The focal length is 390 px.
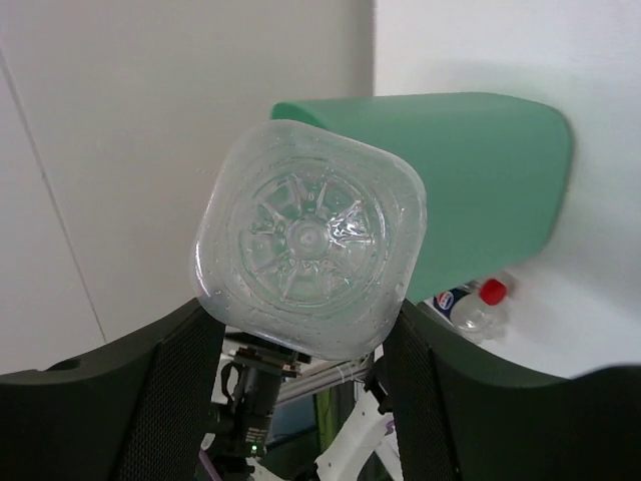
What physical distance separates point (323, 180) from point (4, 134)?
0.621 metres

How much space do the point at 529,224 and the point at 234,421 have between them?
1.370ft

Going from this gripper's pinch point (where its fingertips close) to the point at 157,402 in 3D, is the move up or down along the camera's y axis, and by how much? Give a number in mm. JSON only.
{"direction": "down", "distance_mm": 18}

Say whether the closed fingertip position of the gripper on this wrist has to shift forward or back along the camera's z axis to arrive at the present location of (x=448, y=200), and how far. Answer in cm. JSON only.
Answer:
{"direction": "forward", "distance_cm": 18.4}

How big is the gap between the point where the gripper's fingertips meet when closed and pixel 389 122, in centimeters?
19.1

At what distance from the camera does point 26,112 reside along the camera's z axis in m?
0.543

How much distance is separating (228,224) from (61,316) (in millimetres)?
710

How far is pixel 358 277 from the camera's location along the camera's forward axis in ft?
0.408

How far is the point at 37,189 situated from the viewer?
0.585 m

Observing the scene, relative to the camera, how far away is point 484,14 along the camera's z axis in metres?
0.443

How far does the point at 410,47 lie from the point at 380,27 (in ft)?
0.292

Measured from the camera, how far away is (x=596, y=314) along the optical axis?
15.96 inches

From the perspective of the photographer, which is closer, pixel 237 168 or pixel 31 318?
pixel 237 168

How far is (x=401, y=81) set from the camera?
613mm

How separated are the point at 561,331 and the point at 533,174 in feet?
0.654

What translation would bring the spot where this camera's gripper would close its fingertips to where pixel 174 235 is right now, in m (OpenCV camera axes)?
(-0.258, -0.036, 0.558)

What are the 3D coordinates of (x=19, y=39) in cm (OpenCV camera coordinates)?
(-39.4, -27.0, 50.8)

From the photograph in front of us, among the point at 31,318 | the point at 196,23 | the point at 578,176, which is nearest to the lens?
the point at 578,176

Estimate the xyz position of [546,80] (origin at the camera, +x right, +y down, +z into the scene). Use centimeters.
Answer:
(22.9, -16.8, 39.4)

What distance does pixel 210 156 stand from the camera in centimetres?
67.5

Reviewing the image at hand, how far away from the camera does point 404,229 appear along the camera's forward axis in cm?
12.8

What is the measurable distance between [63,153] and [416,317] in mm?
648

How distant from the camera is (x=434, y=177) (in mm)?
317

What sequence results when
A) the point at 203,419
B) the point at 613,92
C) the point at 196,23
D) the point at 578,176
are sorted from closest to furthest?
the point at 203,419 < the point at 613,92 < the point at 578,176 < the point at 196,23

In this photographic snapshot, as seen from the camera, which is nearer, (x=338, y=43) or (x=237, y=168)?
(x=237, y=168)

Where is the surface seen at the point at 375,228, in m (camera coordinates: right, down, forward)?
(0.018, -0.006, 0.127)

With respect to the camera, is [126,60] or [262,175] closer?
[262,175]
